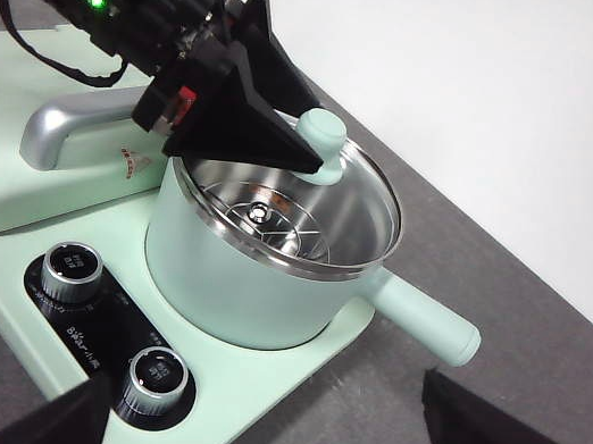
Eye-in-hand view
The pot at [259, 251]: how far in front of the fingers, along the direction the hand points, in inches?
6.2 in
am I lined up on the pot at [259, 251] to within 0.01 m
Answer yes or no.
no
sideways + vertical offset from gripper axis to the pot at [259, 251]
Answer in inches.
0.2 in left, 0.8 in down
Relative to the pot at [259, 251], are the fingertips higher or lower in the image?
lower
